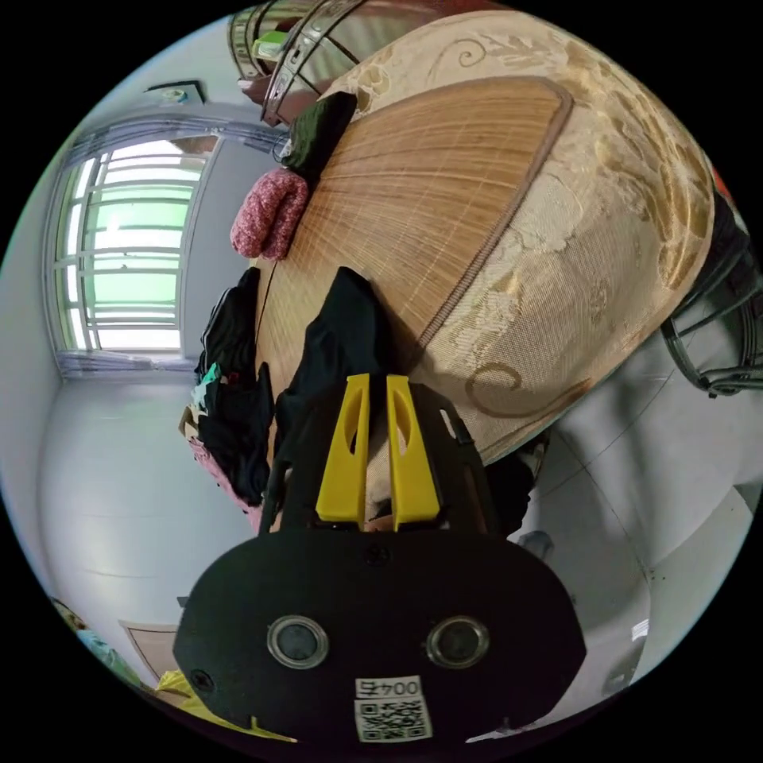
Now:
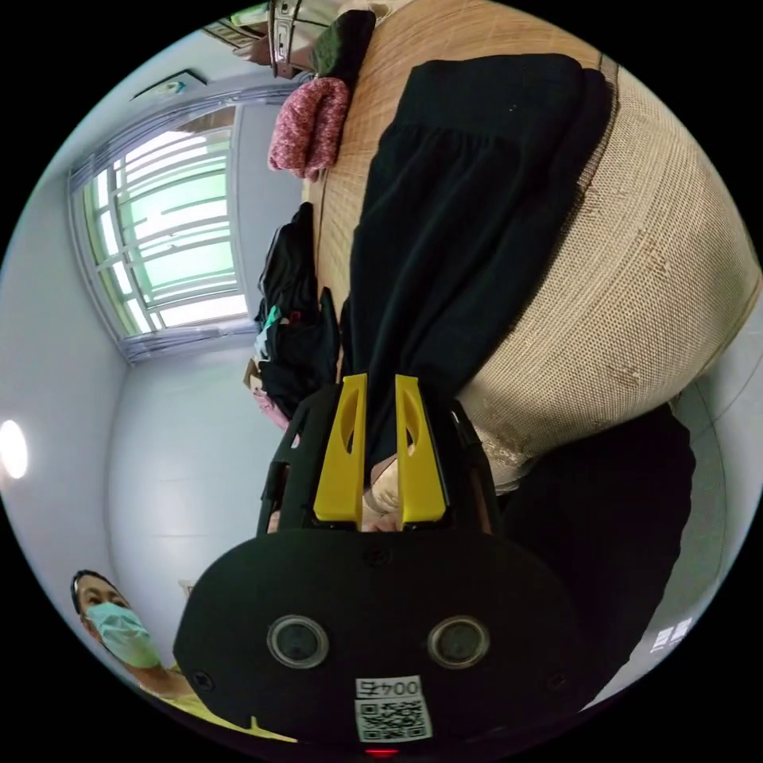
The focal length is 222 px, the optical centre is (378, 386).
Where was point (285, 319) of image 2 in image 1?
[224, 378]
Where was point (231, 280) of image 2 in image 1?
[170, 313]
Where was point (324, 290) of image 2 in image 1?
[263, 364]
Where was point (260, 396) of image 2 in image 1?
[196, 446]
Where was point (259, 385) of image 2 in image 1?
[195, 434]
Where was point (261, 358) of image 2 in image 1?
[200, 409]
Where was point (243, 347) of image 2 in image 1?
[172, 386]
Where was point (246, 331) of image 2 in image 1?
[177, 369]
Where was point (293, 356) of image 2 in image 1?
[231, 414]
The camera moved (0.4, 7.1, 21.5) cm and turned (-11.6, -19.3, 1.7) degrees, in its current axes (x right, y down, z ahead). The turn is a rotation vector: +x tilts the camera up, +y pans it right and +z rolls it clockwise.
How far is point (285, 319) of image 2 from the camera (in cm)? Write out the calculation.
Match in image 1: (224, 378)
Lens distortion: too large to triangulate
Estimated depth ≈ 100.2 cm
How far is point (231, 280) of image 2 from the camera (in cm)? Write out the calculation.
Match in image 1: (170, 313)
Lens distortion: too large to triangulate
Estimated depth ≈ 245.8 cm
